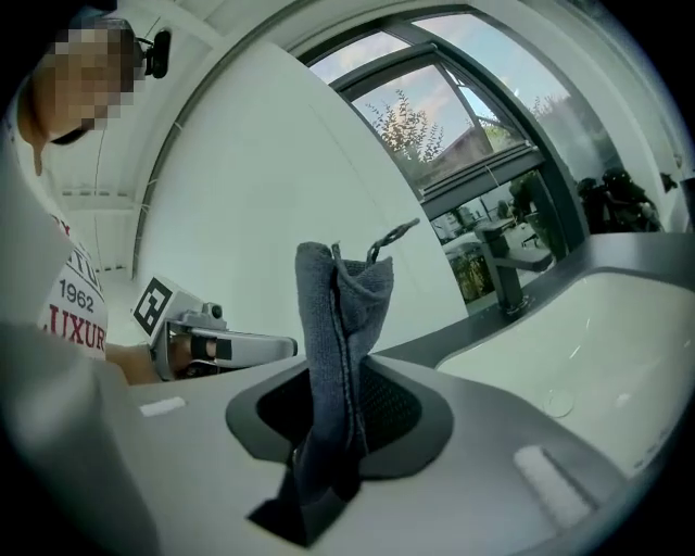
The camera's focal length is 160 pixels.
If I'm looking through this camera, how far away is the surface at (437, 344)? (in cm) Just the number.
31.5
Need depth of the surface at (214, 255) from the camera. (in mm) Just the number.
633
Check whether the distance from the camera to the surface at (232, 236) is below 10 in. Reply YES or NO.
NO.
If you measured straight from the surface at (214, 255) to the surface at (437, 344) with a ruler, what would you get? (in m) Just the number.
0.886
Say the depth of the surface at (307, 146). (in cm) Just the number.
43.2
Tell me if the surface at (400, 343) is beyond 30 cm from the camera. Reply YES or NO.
YES.
